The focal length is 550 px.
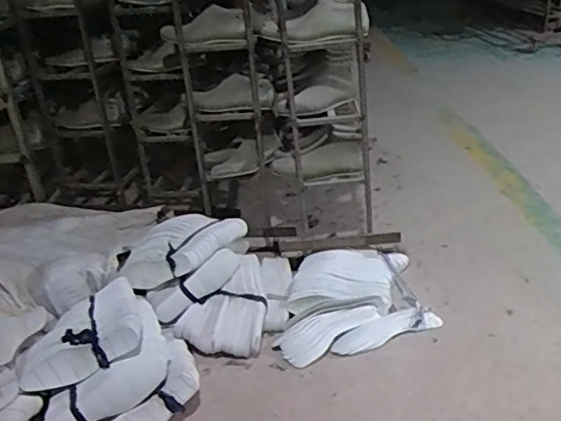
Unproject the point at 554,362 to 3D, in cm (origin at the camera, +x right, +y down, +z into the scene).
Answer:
(66.6, 37.0, 133.2)

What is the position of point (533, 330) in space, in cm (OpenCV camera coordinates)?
(66.7, 31.7, 144.6)

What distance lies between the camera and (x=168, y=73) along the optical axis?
183.0cm

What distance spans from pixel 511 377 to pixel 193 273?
83.5 centimetres

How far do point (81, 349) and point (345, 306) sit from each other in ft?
2.272

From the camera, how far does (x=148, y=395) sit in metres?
1.224

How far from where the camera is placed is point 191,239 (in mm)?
1496

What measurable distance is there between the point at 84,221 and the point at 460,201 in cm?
142.1

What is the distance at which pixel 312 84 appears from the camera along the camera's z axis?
1602 millimetres

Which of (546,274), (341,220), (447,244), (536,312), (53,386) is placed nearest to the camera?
(53,386)

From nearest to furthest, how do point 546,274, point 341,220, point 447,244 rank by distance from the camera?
1. point 546,274
2. point 447,244
3. point 341,220

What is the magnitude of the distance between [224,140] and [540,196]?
125.2 centimetres

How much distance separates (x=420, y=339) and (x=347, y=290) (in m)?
0.240

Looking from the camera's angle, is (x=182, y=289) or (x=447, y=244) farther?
(x=447, y=244)

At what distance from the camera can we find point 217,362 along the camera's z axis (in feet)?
4.700

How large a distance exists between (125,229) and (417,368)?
3.626ft

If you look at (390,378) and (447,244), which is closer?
(390,378)

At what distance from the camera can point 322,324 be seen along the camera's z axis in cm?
148.4

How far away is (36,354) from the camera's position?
4.136ft

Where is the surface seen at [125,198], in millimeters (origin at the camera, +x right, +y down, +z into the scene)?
(-670, -53, 2365)

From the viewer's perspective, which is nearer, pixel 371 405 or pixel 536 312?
pixel 371 405

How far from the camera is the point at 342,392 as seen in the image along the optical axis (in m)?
1.313

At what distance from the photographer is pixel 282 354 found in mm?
1438
